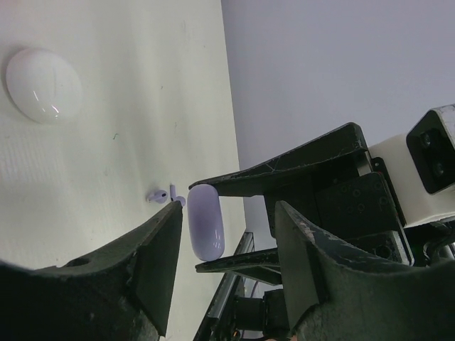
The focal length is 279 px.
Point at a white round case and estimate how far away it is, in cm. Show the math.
Pixel: (43, 85)
Endpoints: (43, 49), (43, 122)
Apparent size = 122 - 49 = 73 px
Real size ≈ 4.7 cm
Distance from the camera = focal length * real size / apparent size = 279 * 4.7 / 73 = 18.0 cm
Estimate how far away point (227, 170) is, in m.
0.647
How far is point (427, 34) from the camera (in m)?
0.652
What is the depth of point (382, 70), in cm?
68.9
